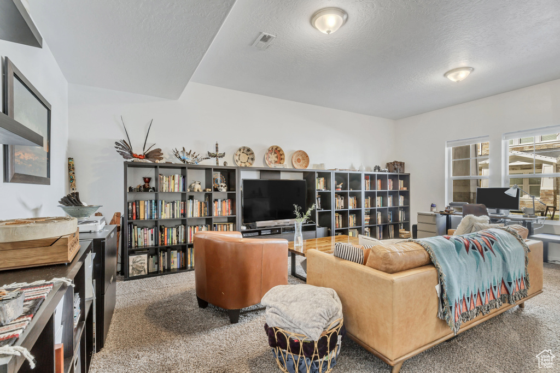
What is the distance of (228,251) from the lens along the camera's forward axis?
86.5 inches

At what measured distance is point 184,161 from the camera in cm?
377

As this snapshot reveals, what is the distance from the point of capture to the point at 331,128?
17.8ft

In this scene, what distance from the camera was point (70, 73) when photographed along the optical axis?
9.96ft

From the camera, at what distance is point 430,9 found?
7.80 ft

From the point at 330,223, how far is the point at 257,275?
2.94 m

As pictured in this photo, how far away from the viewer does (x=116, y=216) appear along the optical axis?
134 inches

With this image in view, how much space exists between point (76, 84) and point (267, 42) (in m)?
2.47

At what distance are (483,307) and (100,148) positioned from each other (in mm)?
4310

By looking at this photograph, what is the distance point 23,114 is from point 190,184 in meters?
2.20

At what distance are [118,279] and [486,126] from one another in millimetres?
6305

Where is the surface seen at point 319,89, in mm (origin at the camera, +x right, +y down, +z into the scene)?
(641, -1574, 4344)

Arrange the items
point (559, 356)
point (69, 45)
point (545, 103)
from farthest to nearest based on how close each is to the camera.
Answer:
point (545, 103)
point (69, 45)
point (559, 356)

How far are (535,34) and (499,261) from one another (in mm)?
2491

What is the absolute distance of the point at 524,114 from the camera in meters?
4.33

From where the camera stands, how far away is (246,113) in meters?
4.50

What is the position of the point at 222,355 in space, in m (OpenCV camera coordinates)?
(-0.39, 1.14, 1.81)

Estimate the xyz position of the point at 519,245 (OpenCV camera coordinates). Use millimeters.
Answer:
(1951, 482, 2191)

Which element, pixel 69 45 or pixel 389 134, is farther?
pixel 389 134

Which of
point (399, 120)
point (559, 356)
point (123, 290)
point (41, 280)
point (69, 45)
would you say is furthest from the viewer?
point (399, 120)

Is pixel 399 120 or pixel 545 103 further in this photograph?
pixel 399 120

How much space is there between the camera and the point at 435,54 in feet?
10.5

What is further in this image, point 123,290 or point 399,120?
point 399,120
